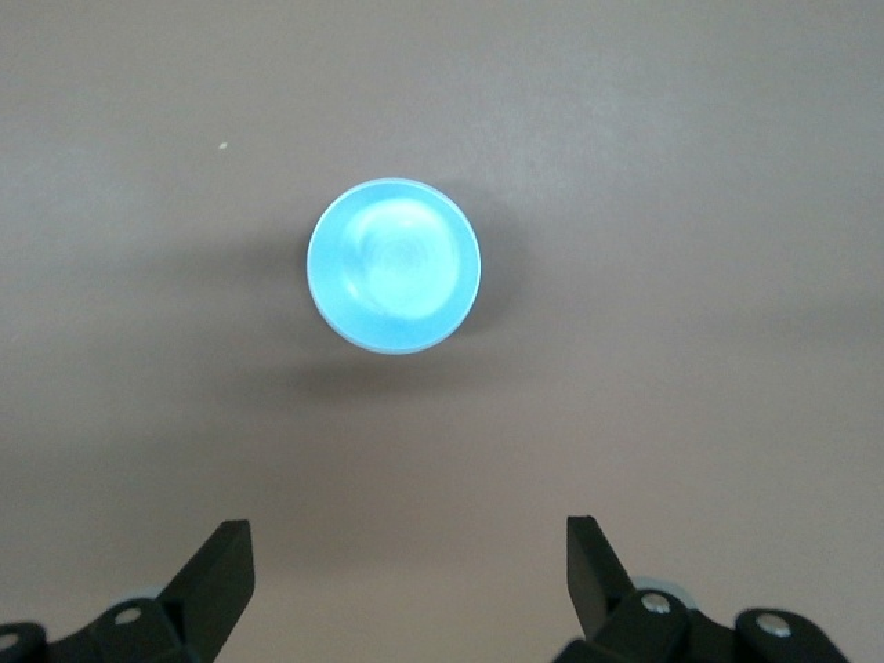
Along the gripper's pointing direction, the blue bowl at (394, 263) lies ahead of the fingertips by 0.26m.
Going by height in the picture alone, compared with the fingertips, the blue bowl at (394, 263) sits higher.
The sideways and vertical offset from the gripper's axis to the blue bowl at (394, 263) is 0.03m left and 0.08m up.
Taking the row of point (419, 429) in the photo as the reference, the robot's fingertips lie below it.
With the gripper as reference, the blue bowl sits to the left.
